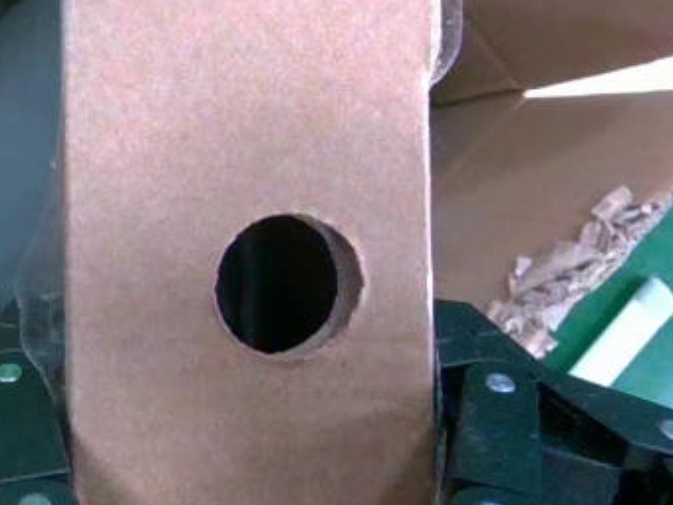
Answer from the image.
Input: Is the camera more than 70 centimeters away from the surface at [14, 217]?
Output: Nope.
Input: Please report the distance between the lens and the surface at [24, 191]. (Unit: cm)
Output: 49.8 centimeters, roughly.
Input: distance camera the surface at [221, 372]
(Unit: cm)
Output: Depth: 11.1 centimeters.
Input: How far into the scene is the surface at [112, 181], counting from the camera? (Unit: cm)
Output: Looks like 10.7 centimeters.
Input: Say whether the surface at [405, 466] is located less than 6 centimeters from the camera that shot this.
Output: Nope.
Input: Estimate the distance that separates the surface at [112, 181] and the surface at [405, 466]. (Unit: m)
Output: Around 0.054 meters, point to point.
